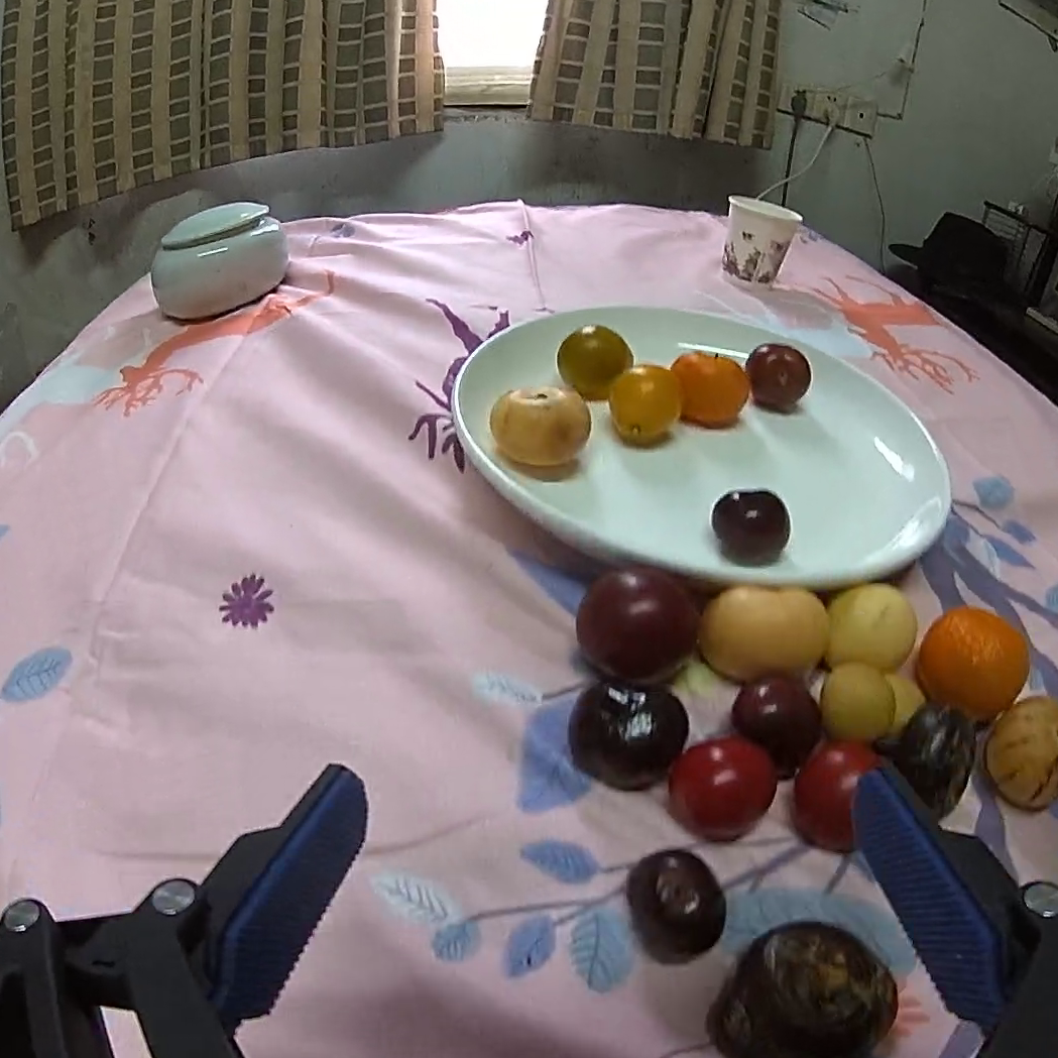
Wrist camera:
| the dark purple fruit near [626, 734] grasp width | 4cm. |
| distance between the tan fruit near [755, 633] and the dark wrinkled fruit near [806, 1007] | 12cm. |
| the paper cup near [760, 238] depth | 49cm. |
